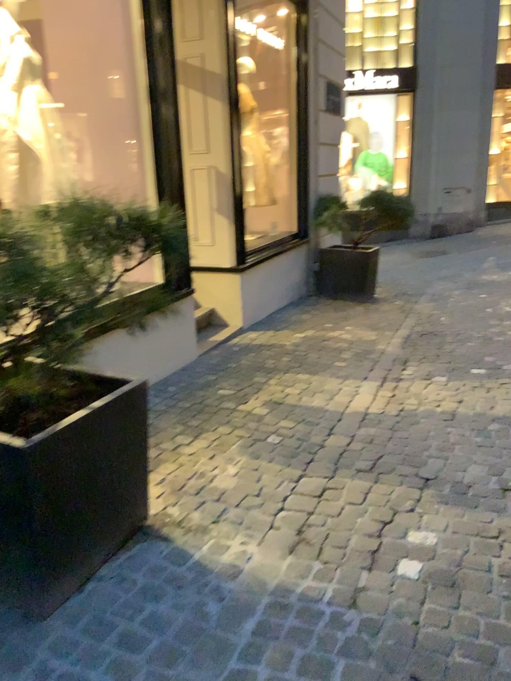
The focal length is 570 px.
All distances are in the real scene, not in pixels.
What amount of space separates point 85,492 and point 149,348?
1928 mm

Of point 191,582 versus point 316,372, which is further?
point 316,372

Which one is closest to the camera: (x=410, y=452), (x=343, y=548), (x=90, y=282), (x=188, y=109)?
(x=90, y=282)

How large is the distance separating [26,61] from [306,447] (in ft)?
8.51

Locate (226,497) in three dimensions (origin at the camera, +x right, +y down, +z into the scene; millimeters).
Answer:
(-123, 718, 2479)

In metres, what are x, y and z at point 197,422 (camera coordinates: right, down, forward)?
(-0.32, 0.51, 3.21)

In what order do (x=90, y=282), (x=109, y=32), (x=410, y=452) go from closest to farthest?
(x=90, y=282)
(x=410, y=452)
(x=109, y=32)

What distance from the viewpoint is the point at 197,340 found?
4648mm

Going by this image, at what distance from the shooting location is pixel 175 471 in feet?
8.81

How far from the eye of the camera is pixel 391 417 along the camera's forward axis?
10.7 feet

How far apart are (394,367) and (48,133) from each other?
2757 millimetres

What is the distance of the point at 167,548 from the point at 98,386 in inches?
26.3

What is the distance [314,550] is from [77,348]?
3.80 feet

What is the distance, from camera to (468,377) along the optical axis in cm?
385

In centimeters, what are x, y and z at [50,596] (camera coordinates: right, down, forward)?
(-63, 82, 176)

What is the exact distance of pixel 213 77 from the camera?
4.74 metres

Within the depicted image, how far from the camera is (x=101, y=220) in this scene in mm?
2037

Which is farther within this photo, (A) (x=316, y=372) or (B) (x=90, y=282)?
(A) (x=316, y=372)

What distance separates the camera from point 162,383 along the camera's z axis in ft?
12.3

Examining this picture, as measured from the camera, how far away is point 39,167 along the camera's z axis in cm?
326

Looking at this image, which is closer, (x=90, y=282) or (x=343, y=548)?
(x=90, y=282)

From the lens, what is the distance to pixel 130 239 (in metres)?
2.02

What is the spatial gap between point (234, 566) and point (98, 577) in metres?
0.47
